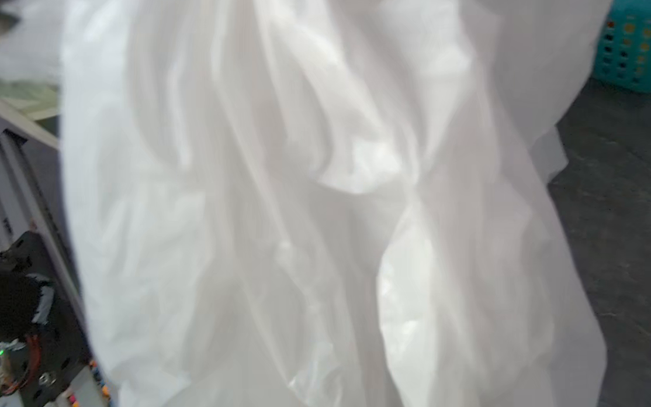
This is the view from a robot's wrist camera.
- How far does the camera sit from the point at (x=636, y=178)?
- 0.243 m
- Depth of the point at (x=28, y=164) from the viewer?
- 0.606 m
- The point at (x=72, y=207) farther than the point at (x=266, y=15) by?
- 0.024 m
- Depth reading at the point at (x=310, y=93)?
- 0.065 m
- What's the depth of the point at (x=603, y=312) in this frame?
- 0.223 m
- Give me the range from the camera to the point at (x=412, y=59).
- 0.063 m
